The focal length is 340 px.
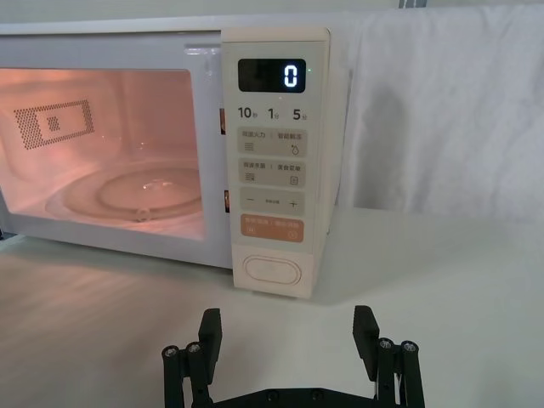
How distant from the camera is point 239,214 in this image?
30.8 cm

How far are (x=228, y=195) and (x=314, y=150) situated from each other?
0.292ft

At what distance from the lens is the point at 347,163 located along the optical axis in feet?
2.028

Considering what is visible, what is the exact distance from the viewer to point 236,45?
24.8 cm

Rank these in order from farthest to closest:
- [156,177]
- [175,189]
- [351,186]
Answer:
[351,186], [156,177], [175,189]

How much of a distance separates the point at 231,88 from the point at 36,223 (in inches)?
13.25

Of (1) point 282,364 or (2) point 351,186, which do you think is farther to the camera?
(2) point 351,186

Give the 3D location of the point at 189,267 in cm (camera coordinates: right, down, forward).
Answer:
(-9.6, 7.3, 39.7)

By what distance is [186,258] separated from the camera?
378 mm

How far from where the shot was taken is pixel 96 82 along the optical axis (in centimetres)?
54.9

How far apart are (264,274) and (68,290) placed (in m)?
0.216

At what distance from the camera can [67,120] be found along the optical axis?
504 mm

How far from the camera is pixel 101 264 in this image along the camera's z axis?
0.400 meters

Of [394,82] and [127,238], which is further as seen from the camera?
[394,82]

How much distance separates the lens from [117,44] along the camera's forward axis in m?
0.270

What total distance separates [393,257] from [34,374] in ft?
1.261

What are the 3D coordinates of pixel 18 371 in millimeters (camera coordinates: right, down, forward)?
(-205, 134, 269)

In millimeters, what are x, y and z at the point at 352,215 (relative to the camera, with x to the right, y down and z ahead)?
(128, 15, 528)

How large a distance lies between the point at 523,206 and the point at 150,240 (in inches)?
23.92

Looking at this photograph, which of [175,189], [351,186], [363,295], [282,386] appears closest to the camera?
[282,386]

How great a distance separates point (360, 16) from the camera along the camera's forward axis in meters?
0.530

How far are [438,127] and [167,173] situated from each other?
0.456 metres

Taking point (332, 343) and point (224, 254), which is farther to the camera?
point (224, 254)
